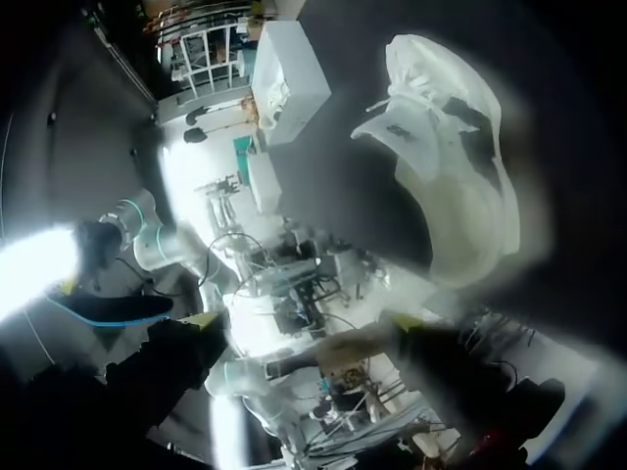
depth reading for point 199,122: 12.6 ft.
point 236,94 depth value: 13.0 ft.
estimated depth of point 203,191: 5.2 ft.
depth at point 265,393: 1.7 ft.
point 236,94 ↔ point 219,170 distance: 6.7 ft.
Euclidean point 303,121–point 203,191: 4.5 ft.
